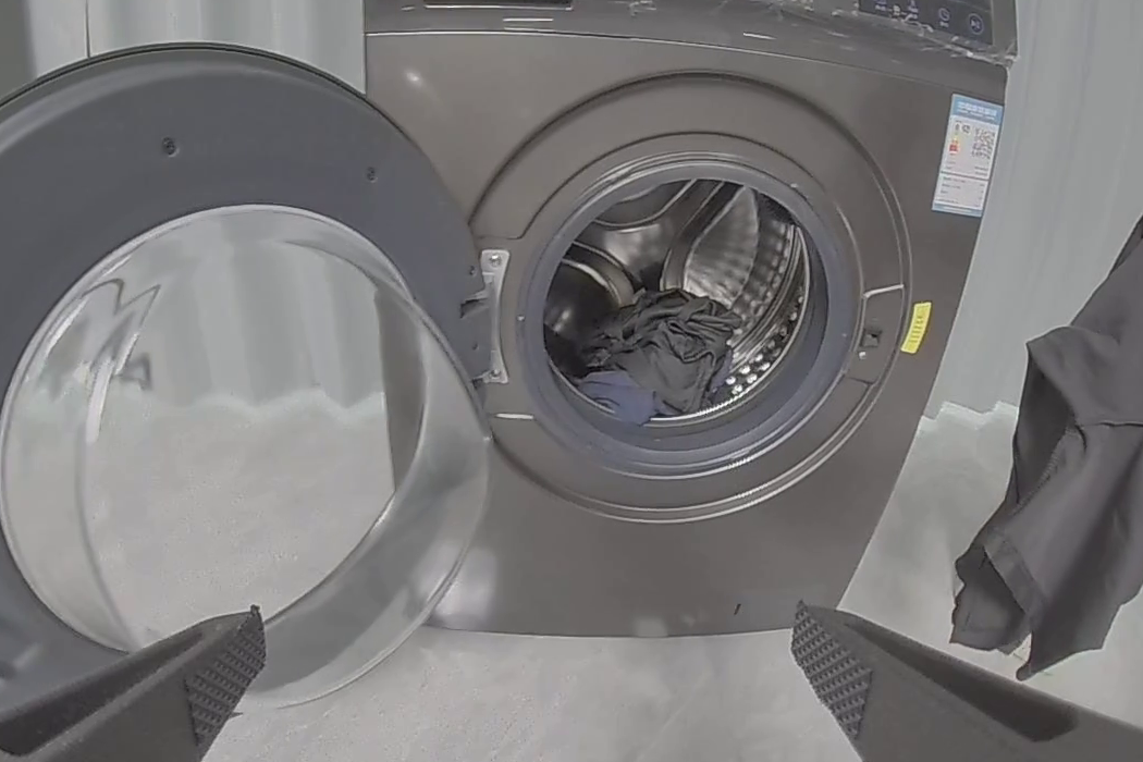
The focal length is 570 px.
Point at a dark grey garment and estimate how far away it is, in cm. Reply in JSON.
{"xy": [673, 336], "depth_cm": 69.1}
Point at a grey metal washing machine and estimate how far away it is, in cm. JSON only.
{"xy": [651, 93], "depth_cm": 44.3}
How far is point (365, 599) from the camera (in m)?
0.387
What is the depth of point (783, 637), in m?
0.702
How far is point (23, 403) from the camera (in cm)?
20.7
